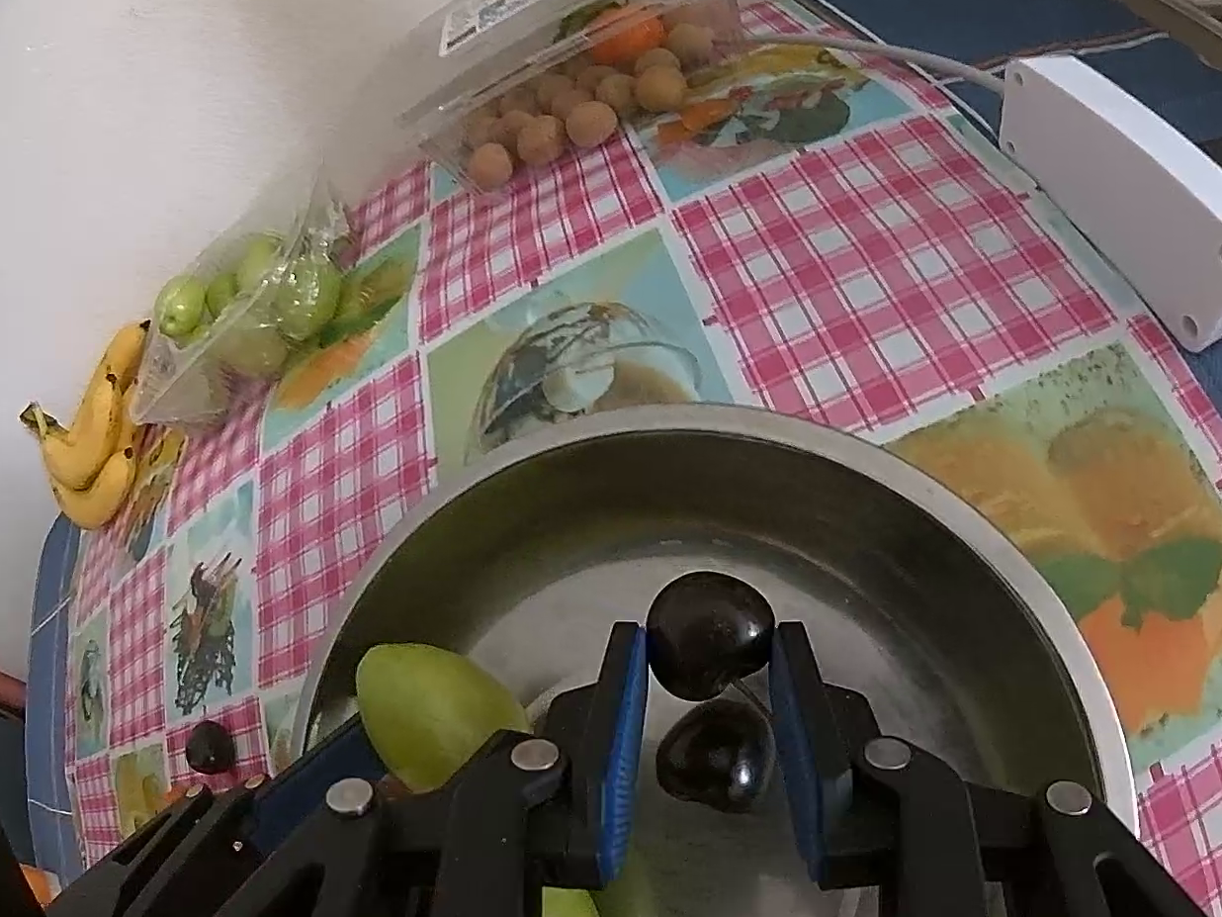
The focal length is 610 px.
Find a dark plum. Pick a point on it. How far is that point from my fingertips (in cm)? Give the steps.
Where the fingertips would meet: pixel (706, 652), depth: about 12.9 cm
Dark plum: pixel (712, 632), depth: about 11.3 cm
Forward = object depth - fingertip depth = 11.3 - 12.9 = -1.6 cm
Right of the fingertips: about 0.1 cm
Down from the fingertips: about -0.8 cm
Total distance = sqrt(forward^2 + right^2 + down^2) = sqrt((-1.6)^2 + 0.1^2 + (-0.8)^2) = 1.8 cm
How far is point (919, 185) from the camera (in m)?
0.194
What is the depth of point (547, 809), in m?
0.071
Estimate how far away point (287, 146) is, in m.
0.289
